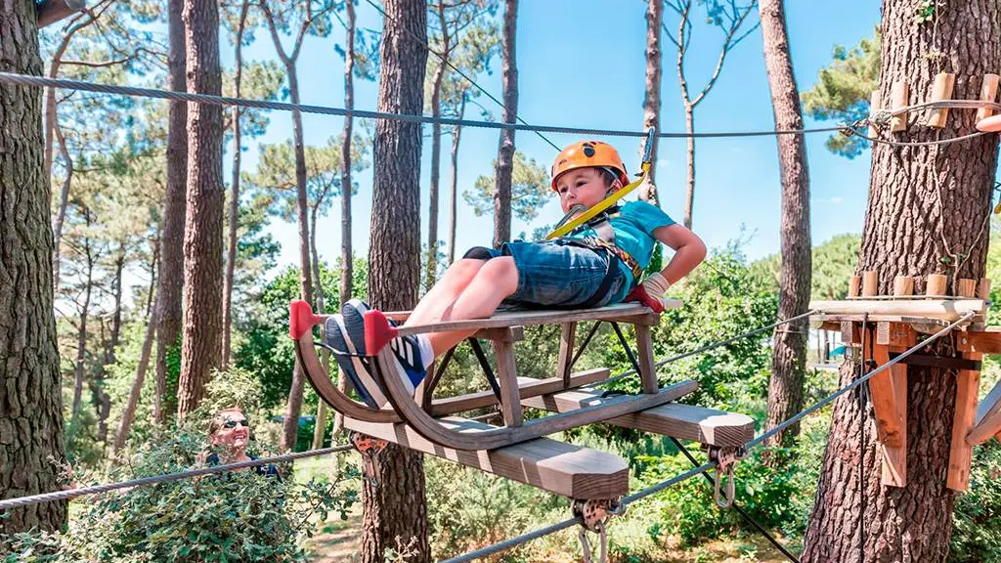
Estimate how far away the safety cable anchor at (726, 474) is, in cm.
196.6
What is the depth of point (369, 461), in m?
1.93
